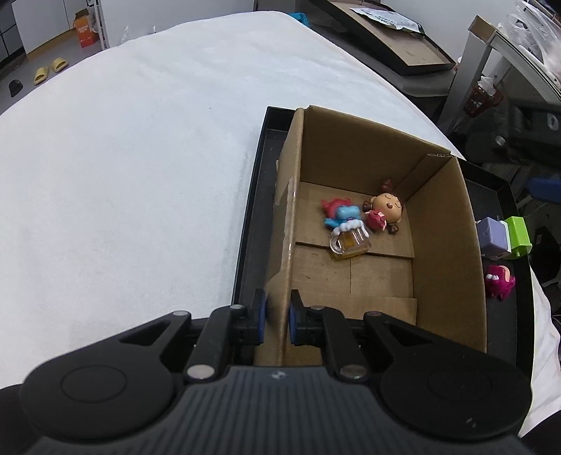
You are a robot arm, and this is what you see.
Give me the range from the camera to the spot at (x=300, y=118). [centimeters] about 17.0cm
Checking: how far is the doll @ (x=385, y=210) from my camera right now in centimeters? about 23.4cm
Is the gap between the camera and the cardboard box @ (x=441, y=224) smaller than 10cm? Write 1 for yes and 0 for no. 0
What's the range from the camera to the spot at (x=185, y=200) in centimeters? about 24.6cm
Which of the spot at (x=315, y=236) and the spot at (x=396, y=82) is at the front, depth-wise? the spot at (x=315, y=236)
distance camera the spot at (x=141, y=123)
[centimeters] about 28.3cm
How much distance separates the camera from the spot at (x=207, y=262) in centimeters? about 22.3cm
